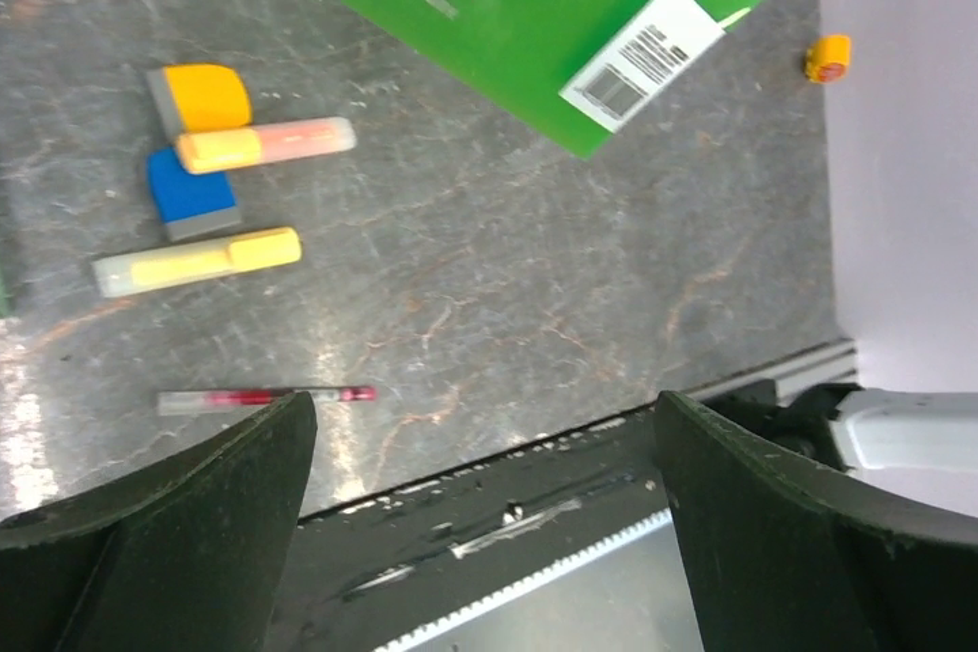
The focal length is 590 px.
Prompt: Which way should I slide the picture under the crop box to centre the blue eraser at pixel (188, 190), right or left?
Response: Right

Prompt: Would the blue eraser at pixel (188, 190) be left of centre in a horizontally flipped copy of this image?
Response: No

